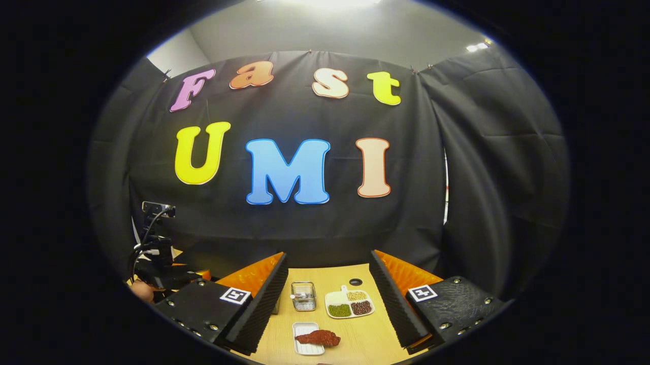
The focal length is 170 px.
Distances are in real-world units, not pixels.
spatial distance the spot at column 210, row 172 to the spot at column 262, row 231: 37.3 cm
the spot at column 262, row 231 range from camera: 63.6 cm
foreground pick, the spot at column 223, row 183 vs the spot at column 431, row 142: The spot at column 223, row 183
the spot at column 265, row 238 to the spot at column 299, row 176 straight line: 34.0 cm
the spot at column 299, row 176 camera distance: 66.3 cm
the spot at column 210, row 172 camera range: 57.1 cm
